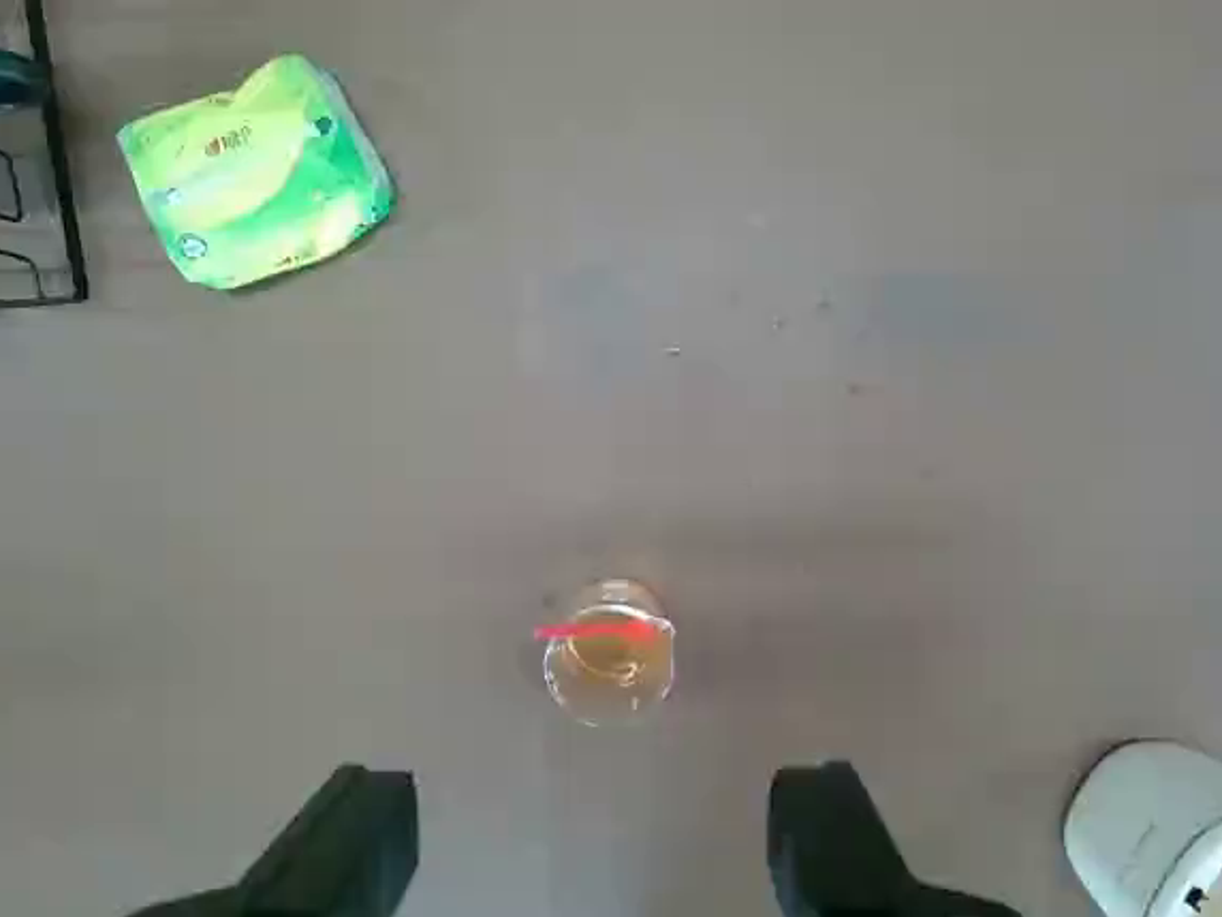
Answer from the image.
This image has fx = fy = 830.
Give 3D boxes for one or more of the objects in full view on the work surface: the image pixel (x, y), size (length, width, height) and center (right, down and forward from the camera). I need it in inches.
green tissue pack: [274, 174], [5.6, 4.1, 2.0], [-8.6, -6.9, 21.5] in
clear glass cup: [622, 665], [3.2, 3.1, 3.6], [0.0, 4.8, 21.2] in

